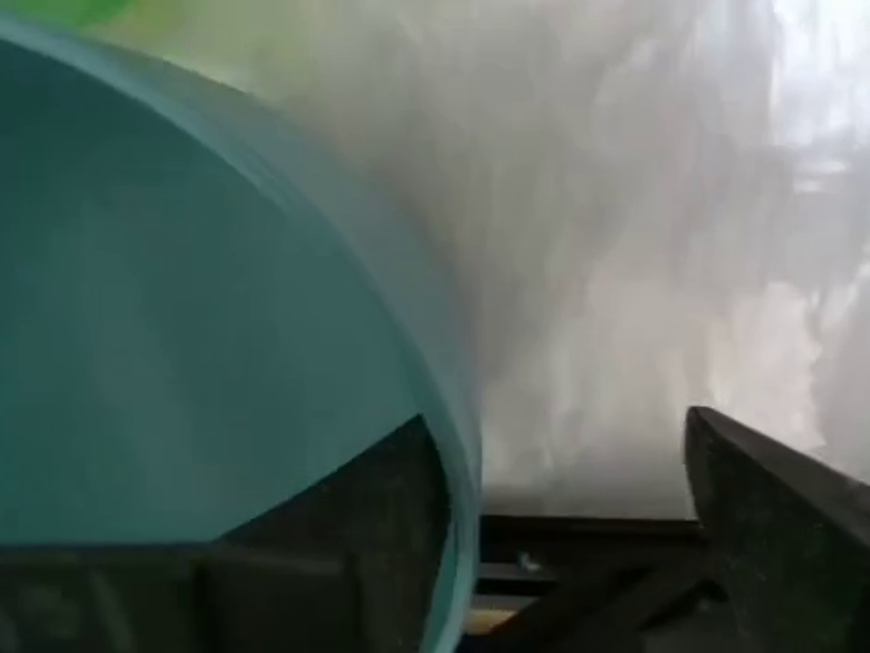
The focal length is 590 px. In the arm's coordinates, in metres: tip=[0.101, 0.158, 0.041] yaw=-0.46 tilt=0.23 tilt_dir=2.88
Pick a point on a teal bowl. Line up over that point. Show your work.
Teal bowl: pixel (147, 311)
Spot straight below the gripper: (600, 330)
Gap right in the image ~ -0.109 m
Gap up in the image ~ 0.008 m
Image right, in the arm's axes = (cos(yaw), sin(yaw)) = (cos(-0.46), sin(-0.46)) = (0.896, -0.444)
Image up, in the arm's axes = (-sin(yaw), cos(yaw)) = (0.444, 0.896)
Move = gap right * image right + gap up * image up = -0.109 * (0.896, -0.444) + 0.008 * (0.444, 0.896) = (-0.094, 0.056) m
Target = tip + move = (0.101, 0.158) + (-0.094, 0.056) = (0.007, 0.214) m
Distance to move = sqrt((-0.094)**2 + 0.056**2) = 0.109 m
Lined up already (within 0.02 m)? 0.109 >= 0.02, so no
